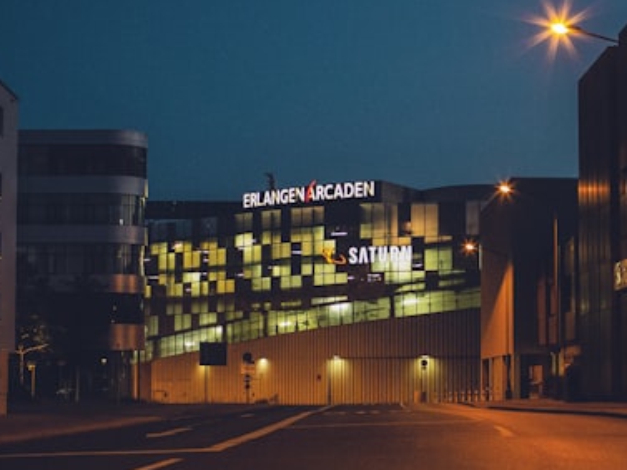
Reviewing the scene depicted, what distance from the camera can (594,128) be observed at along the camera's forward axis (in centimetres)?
6278

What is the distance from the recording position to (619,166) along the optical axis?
195 ft

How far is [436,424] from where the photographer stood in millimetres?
27776

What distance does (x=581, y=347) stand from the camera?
66017 millimetres

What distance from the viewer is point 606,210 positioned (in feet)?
199

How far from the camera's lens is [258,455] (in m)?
16.2

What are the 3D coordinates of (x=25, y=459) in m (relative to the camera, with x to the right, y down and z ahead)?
(-3.50, 2.77, 16.76)

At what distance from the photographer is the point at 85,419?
35667mm

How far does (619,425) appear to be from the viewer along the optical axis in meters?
26.1

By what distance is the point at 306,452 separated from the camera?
16.8 m
